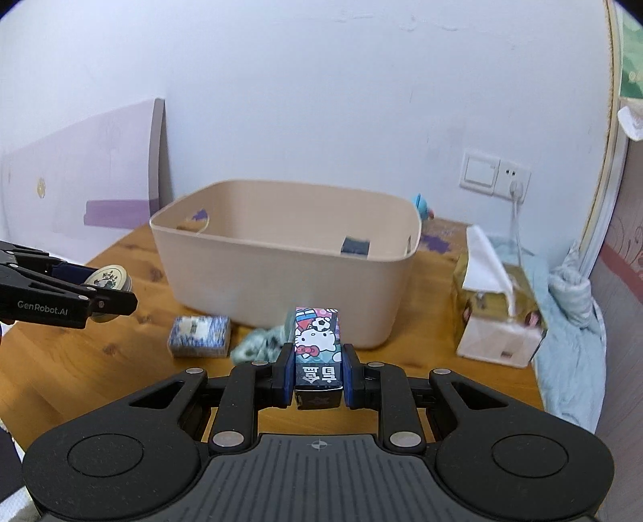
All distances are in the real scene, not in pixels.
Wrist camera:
Length of the straight line joining pixel (220, 264) and pixel (562, 388)? Reply in plain English. They're about 0.531m apart.
Please tell me the depth of pixel (562, 388) as seen from the camera. Reply in plain English. Somewhere near 0.346m.
Is it pixel (220, 264) or pixel (132, 162) that's closer to the camera? Reply in plain English. It's pixel (220, 264).
Determine the distance from pixel (83, 130) to pixel (291, 78). Reply in plain English. approx 0.749m
Is pixel (485, 368) in excess of 0.45m from the lens? Return a boolean. false
Check which of pixel (83, 130) and pixel (482, 400) is farther from the camera. Reply in plain English. That's pixel (83, 130).
